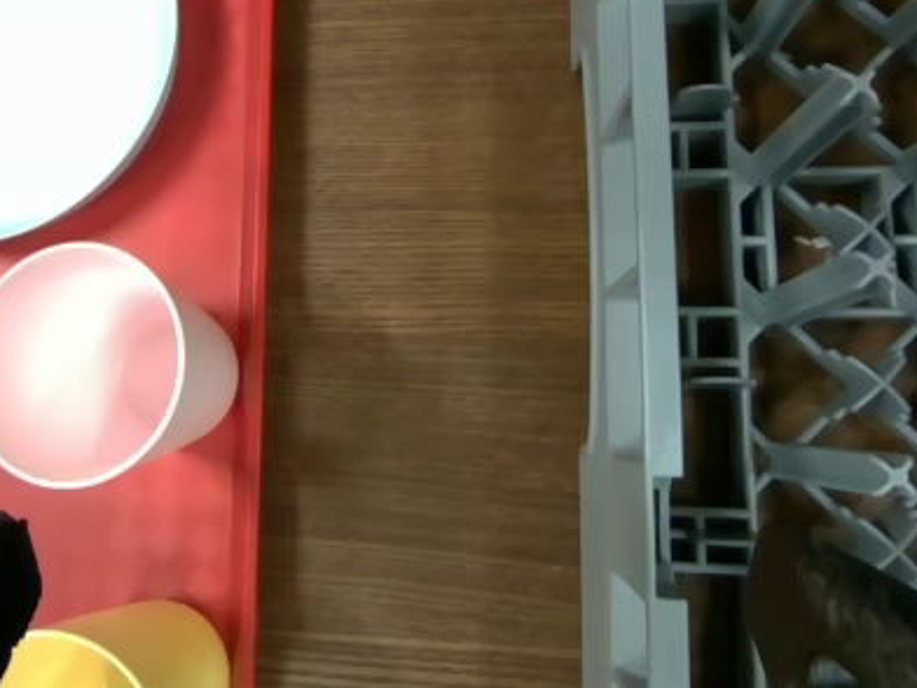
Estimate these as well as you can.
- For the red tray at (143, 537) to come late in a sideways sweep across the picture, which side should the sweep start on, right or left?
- Right
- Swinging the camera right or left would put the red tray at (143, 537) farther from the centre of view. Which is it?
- Right
